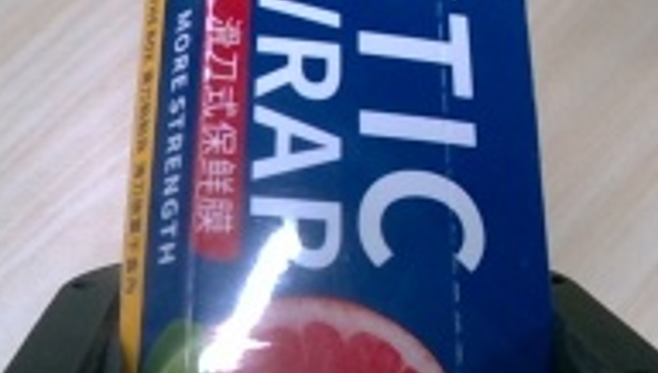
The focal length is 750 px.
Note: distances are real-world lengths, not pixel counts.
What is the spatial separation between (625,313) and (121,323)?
23.0cm

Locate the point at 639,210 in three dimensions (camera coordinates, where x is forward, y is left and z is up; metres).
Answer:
(0.281, -0.110, -0.010)

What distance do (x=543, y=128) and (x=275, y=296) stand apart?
0.714ft

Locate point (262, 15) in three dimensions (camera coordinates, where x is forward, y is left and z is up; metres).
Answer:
(0.095, 0.009, 0.021)

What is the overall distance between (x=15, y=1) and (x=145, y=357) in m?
0.21

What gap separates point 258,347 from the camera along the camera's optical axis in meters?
0.08

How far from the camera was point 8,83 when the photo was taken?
24.2 cm

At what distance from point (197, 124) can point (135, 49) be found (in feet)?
0.58

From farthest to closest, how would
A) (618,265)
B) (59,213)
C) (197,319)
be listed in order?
(618,265) > (59,213) > (197,319)

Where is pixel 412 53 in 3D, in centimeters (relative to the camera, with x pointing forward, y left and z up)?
(9.7, -1.0, 1.6)

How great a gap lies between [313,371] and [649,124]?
0.24 m

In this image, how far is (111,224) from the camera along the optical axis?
0.24 meters

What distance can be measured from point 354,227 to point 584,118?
0.22 m

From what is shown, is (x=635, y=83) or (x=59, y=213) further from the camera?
(x=635, y=83)

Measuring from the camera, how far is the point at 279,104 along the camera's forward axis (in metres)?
0.09

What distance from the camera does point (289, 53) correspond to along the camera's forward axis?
93mm

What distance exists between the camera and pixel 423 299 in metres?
0.08

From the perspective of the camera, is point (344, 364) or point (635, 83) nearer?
point (344, 364)

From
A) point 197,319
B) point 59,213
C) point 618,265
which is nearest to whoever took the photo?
point 197,319

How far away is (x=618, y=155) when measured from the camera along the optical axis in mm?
284

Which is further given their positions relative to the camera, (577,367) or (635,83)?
(635,83)

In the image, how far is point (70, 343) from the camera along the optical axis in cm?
7.7

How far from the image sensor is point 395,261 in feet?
0.28
